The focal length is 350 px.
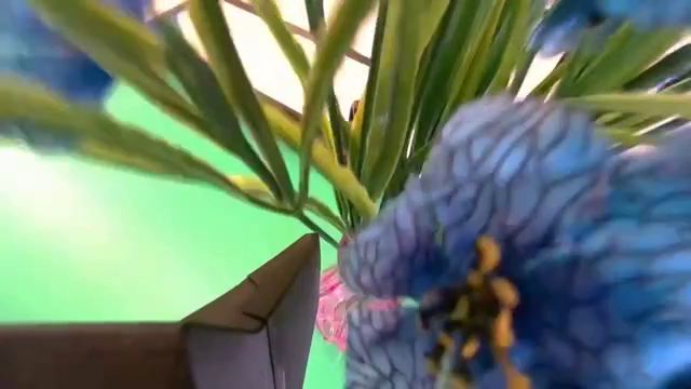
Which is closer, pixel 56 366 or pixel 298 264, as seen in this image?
pixel 56 366

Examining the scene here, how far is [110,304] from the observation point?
0.815 feet

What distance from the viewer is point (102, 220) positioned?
285 millimetres

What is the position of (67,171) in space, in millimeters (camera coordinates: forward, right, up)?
(310, -248, 20)

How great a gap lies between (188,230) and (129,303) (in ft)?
0.218

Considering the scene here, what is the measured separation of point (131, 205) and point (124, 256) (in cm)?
4.8

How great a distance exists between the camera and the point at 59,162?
1.032 ft

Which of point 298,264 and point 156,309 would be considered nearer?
point 298,264

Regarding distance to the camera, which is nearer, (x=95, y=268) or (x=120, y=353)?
(x=120, y=353)

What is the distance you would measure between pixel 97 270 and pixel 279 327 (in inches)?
10.37

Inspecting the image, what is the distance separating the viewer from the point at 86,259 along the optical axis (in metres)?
0.265

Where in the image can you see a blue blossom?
(518, 226)

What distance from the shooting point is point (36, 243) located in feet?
0.881

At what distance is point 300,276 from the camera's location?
79 millimetres

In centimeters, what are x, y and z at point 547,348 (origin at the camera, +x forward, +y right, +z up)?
(5.8, 3.4, -2.6)

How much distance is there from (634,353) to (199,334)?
5.3 centimetres

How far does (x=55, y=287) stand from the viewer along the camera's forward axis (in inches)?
9.87

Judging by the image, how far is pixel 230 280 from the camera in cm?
26.6
